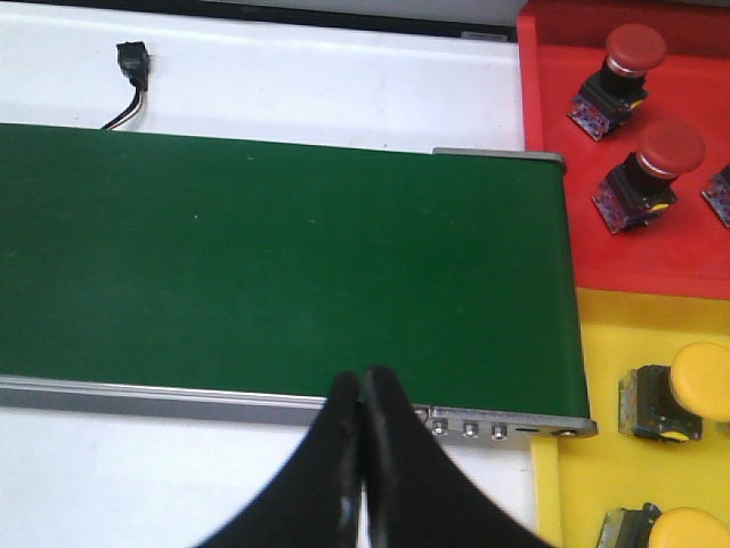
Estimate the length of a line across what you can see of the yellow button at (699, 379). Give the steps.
Real size: about 3.4 cm
Edges: (699, 343), (699, 414)
Apparent size = 414 - 343 = 71 px
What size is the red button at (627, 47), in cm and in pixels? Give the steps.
Real size: about 3.6 cm
Edges: (607, 47), (665, 47)
Apparent size = 665 - 607 = 58 px
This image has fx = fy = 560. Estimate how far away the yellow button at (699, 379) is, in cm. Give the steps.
Distance = focal length * real size / apparent size = 560 * 3.4 / 71 = 26.8 cm
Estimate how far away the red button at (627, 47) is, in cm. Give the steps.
Distance = focal length * real size / apparent size = 560 * 3.6 / 58 = 34.8 cm
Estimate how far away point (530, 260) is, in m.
0.302
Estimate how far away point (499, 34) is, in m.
0.473
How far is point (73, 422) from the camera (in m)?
0.326
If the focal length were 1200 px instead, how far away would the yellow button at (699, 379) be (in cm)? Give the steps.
Distance = focal length * real size / apparent size = 1200 * 3.4 / 71 = 57.5 cm
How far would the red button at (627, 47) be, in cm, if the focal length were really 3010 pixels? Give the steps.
Distance = focal length * real size / apparent size = 3010 * 3.6 / 58 = 186.8 cm
